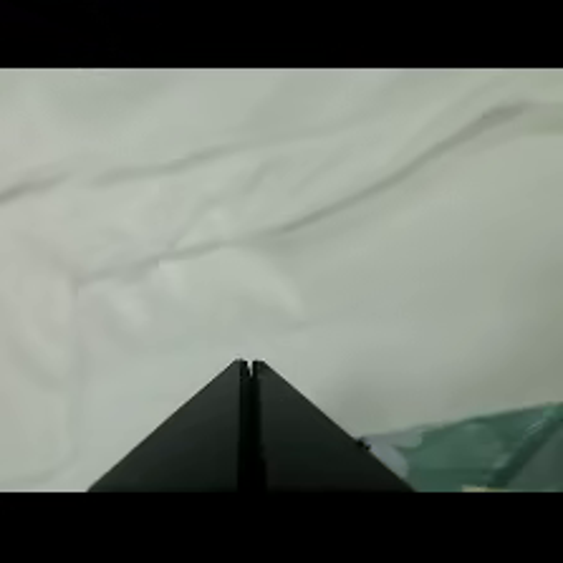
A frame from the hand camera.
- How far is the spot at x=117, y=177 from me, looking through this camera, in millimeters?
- Roughly 269 millimeters from the viewpoint.
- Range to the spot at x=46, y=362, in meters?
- It's 0.256 meters away.
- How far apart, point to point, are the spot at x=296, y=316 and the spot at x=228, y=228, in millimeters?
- approx 61 millimeters
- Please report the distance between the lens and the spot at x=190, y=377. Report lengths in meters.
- That's 0.292 meters.
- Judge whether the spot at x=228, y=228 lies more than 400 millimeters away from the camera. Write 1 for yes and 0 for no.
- 0
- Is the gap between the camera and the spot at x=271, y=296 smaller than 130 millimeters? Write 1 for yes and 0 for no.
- 0
